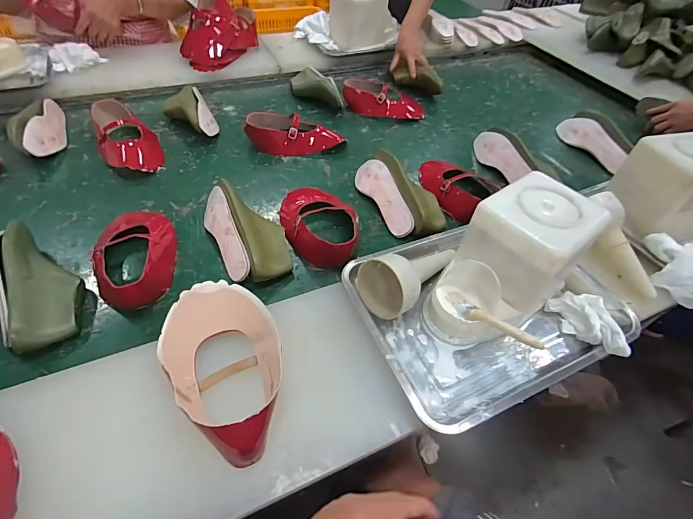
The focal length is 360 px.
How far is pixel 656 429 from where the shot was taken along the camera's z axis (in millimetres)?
1309

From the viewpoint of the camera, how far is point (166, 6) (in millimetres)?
1126

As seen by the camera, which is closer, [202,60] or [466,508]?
[466,508]

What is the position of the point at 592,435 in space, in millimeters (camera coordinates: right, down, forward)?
(827, 593, 1223)

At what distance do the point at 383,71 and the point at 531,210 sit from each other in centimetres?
103.9

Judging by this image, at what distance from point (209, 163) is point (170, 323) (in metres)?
0.495

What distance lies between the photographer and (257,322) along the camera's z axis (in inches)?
19.55

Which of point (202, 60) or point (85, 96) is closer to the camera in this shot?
point (85, 96)

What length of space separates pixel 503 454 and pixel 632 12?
5.459 feet

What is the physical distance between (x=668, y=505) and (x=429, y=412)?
124.1cm

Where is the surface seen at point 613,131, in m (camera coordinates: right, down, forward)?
(0.708, -0.340, 0.963)

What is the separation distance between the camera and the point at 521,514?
107.2 centimetres

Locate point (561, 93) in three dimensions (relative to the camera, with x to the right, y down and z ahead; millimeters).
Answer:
(764, -589, 1291)

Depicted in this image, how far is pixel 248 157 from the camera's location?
0.902m

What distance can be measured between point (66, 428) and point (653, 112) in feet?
5.199

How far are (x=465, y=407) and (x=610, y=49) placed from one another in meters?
1.575

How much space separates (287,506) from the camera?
501 mm

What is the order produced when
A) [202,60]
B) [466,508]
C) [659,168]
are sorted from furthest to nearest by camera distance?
1. [202,60]
2. [659,168]
3. [466,508]

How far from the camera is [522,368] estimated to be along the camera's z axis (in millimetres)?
511

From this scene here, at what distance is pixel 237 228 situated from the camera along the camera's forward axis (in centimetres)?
65.4

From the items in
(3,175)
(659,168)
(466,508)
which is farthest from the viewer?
(3,175)

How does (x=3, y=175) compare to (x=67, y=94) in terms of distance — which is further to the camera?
(x=67, y=94)

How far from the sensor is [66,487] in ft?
1.333
